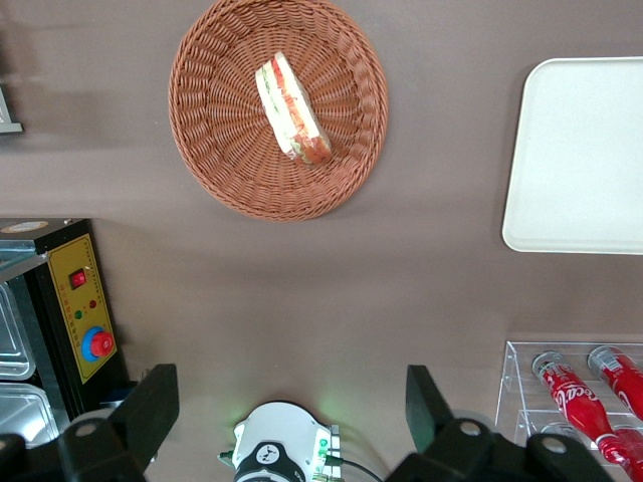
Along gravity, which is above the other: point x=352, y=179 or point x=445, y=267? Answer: It's point x=352, y=179.
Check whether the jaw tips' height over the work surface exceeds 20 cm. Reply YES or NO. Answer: YES
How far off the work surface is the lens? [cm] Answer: It's 58.3 cm up.
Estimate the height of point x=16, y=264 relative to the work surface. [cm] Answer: Its height is 15.7 cm.
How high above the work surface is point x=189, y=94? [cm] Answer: Its height is 3.3 cm.
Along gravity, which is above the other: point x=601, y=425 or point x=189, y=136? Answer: It's point x=601, y=425.
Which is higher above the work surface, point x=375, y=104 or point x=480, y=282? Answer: Point x=375, y=104 is higher.
